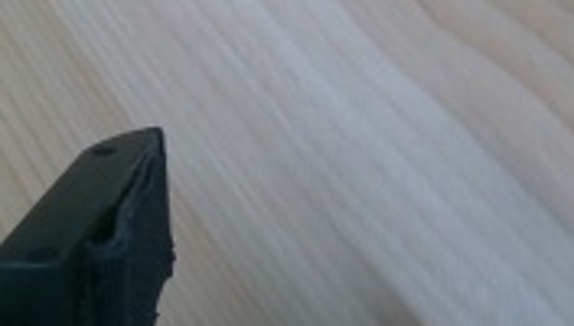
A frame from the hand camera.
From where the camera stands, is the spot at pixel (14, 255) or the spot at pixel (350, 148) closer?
The spot at pixel (14, 255).
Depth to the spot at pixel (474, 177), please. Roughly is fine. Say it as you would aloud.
Fifteen centimetres.
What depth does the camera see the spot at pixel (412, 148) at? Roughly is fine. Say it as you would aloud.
Fifteen centimetres.
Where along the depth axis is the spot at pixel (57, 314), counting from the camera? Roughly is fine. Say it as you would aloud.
Seven centimetres.
